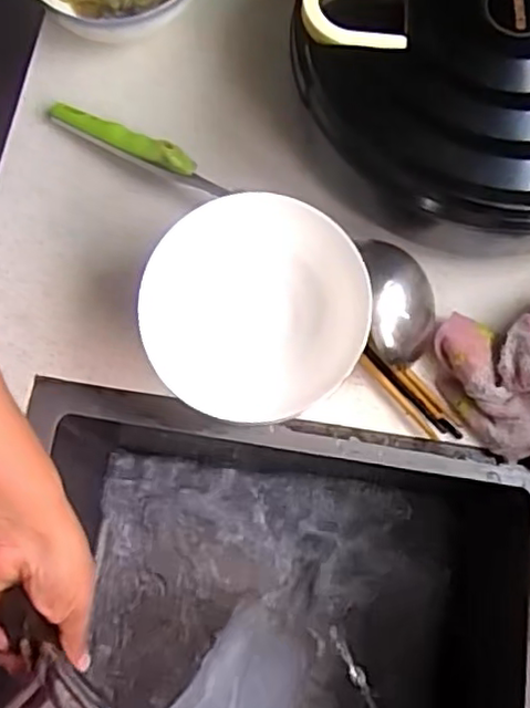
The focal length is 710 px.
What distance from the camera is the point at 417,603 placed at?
0.666 m

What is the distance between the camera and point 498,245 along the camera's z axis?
534 millimetres

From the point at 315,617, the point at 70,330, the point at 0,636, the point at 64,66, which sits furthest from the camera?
the point at 315,617

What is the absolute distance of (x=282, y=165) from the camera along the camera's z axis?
575 mm

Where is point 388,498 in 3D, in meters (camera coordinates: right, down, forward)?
(0.112, 0.129, 0.666)

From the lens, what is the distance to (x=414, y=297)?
511 millimetres

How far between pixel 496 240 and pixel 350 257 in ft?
0.435

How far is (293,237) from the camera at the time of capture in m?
0.479

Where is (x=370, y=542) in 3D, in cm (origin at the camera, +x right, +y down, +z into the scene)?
(9.6, 17.0, 67.5)

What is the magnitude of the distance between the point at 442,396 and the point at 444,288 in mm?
92

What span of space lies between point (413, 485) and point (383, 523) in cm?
4.7

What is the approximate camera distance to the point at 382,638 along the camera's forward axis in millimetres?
672

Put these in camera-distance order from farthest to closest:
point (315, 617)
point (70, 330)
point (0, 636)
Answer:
point (315, 617)
point (70, 330)
point (0, 636)

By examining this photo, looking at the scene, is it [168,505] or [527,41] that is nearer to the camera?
[527,41]

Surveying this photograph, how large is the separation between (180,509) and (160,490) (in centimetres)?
2.6

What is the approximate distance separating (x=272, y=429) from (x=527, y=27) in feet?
1.087

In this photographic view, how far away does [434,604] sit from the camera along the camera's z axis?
0.662 metres

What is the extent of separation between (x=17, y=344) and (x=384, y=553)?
1.225 ft

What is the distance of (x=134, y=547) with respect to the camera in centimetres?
70.1

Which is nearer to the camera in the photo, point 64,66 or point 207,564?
point 64,66

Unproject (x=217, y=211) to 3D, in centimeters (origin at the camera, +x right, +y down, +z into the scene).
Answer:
(-3.1, -9.4, 46.6)

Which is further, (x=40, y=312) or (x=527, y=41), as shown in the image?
(x=40, y=312)

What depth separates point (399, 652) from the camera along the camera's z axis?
66.7cm
